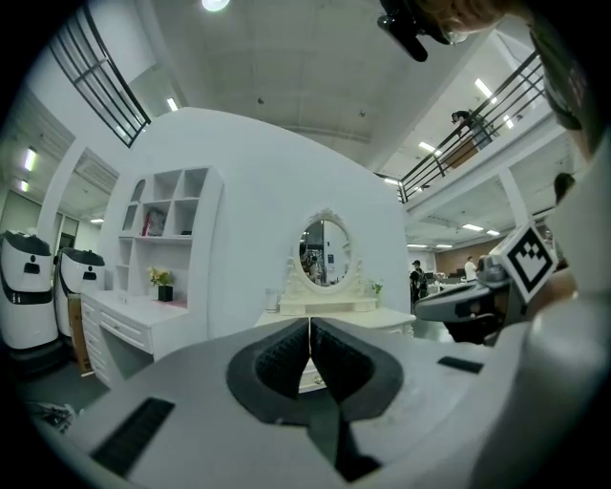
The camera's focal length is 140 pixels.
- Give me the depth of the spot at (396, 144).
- ~3.80m.
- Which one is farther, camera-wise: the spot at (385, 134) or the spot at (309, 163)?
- The spot at (385, 134).
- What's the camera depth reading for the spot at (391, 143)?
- ~3.95m.
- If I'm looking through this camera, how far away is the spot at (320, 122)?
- ~4.18m.
